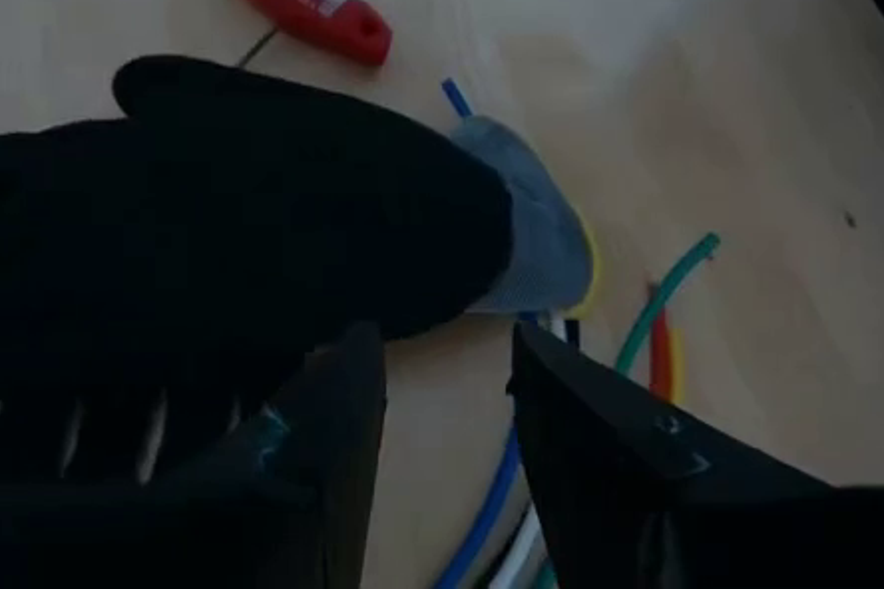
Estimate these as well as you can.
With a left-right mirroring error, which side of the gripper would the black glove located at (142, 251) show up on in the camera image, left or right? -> right
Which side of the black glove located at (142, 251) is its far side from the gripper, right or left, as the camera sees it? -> left
